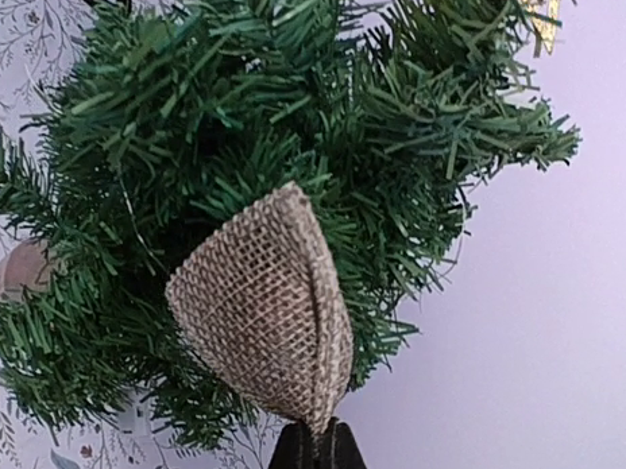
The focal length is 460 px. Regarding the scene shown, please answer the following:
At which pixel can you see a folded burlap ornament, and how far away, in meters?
(269, 303), 0.089 meters

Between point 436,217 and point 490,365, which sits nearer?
point 436,217

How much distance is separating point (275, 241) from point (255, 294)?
0.011 m

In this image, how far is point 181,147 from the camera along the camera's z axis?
0.140 m

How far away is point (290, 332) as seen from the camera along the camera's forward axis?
0.089 m

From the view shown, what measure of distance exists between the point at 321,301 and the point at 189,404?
0.411ft

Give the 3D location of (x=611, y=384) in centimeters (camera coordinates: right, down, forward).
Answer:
(33.5, 17.4, 42.6)

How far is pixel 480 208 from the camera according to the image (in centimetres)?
54.4

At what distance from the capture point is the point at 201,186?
0.146 metres

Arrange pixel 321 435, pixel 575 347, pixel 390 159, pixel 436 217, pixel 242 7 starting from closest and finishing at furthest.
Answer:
pixel 321 435 → pixel 242 7 → pixel 390 159 → pixel 436 217 → pixel 575 347

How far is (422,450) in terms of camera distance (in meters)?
0.530

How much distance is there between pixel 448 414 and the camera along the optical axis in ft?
1.716

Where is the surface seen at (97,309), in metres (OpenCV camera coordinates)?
(-0.085, 0.031, 0.168)

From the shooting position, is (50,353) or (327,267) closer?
(327,267)

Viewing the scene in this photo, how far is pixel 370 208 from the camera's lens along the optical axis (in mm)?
168

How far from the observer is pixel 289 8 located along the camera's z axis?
14.9 cm

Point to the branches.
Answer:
(242, 128)

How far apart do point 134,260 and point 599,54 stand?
23.11 inches

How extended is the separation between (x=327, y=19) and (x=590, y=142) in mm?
460
